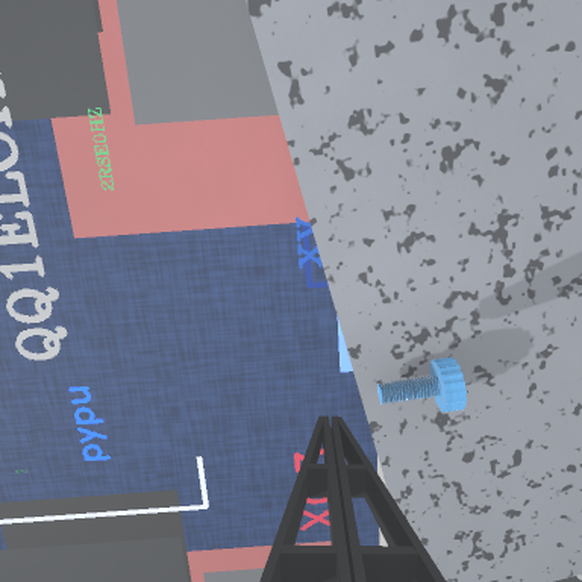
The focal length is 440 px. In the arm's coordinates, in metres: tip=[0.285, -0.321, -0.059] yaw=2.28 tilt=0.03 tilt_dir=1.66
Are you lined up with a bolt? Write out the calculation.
Bolt: pixel (438, 385)
Where the gripper would land: (321, 373)
Gap right in the picture ≈ 0.042 m
Gap up in the picture ≈ 0.002 m
Picture right, in the arm's axes = (cos(yaw), sin(yaw)) = (cos(2.28), sin(2.28)) = (-0.651, 0.759)
Picture up, in the arm's axes = (-sin(yaw), cos(yaw)) = (-0.759, -0.651)
Move = gap right × picture right + gap up × picture up = 0.042 × (-0.651, 0.759) + 0.002 × (-0.759, -0.651) = (-0.029, 0.031) m
Target = tip + move = (0.285, -0.321) + (-0.029, 0.031) = (0.256, -0.290) m
Distance to move = √((-0.029)² + 0.031²) = 0.042 m
Lined up (within 0.02 m)? 0.042 ≥ 0.02, so no
